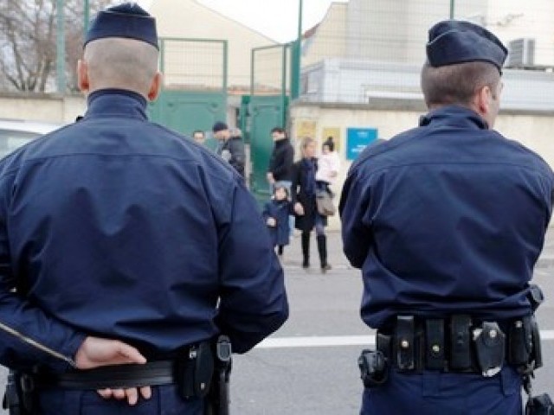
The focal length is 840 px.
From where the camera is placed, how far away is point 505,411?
265 cm

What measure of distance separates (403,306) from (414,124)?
11.7 meters

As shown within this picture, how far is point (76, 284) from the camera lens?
7.33ft

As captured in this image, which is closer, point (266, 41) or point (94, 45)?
point (94, 45)

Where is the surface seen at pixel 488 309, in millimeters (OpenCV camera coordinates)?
(670, 325, 2648)

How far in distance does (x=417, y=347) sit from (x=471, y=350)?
0.54ft

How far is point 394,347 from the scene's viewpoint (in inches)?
105

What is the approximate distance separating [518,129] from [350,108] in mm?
3163

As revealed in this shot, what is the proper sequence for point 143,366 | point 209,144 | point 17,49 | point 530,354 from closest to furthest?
point 143,366 → point 530,354 → point 209,144 → point 17,49

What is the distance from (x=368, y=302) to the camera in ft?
9.16

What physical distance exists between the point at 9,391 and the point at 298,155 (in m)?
11.1

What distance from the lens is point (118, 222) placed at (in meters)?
2.22

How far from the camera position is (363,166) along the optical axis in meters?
2.85

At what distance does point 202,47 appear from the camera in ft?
48.4

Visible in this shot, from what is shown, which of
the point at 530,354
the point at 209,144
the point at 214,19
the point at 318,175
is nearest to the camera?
the point at 530,354

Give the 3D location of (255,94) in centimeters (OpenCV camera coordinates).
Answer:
(-37, -197, 1457)

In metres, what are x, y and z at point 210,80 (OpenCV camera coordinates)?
(-1.17, -2.23, 14.73)

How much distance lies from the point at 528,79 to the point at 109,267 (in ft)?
60.3

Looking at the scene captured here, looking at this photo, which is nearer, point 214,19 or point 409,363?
point 409,363

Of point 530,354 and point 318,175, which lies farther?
point 318,175

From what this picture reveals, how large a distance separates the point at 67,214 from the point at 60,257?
12cm

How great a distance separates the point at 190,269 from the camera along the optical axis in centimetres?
231

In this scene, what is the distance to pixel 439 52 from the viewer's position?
2793mm
